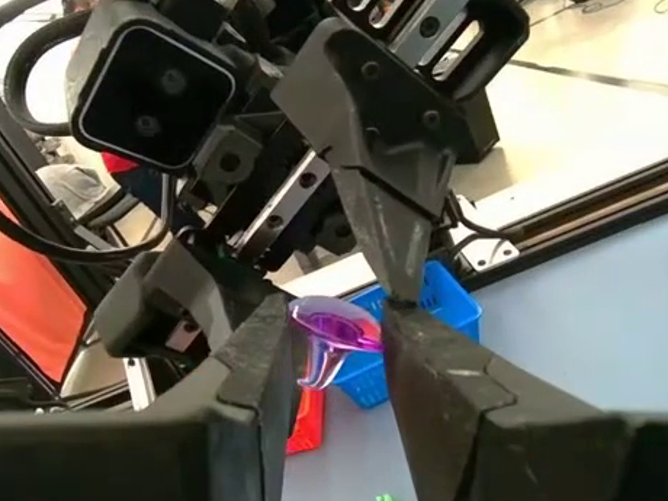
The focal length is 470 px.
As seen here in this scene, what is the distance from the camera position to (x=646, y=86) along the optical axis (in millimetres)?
2721

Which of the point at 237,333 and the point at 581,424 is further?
the point at 237,333

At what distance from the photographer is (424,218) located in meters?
0.123

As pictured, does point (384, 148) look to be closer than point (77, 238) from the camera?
Yes

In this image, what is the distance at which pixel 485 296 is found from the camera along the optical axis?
21.43 inches

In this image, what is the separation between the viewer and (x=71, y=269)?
51.6cm

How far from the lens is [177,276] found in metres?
0.158

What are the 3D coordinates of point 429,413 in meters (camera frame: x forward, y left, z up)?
(0.079, -0.015, -0.027)

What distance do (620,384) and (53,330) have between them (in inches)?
105.58

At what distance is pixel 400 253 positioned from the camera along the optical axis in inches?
4.14

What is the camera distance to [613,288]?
47.9 cm

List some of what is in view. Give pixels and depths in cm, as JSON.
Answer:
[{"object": "small purple trinket", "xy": [333, 334], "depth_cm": 10.4}]

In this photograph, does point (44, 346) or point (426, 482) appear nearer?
point (426, 482)

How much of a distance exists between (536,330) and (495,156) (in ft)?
8.325

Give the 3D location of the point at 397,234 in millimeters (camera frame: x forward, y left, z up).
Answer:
(109, -14, 4)

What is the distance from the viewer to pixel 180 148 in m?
0.167

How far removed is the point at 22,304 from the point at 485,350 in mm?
2788

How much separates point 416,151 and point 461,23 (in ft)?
0.160
